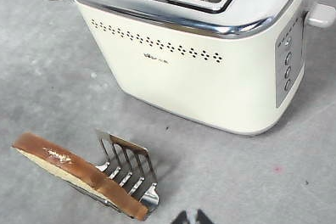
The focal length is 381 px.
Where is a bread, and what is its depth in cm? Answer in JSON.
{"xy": [79, 174], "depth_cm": 33.3}
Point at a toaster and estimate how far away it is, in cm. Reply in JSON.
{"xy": [202, 29], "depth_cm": 35.0}
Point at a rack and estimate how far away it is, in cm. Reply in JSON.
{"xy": [130, 166], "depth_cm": 48.7}
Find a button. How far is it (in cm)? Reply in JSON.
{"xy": [289, 56], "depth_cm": 40.6}
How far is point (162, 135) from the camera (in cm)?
51.9
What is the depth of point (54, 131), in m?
0.561
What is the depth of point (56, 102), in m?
0.592
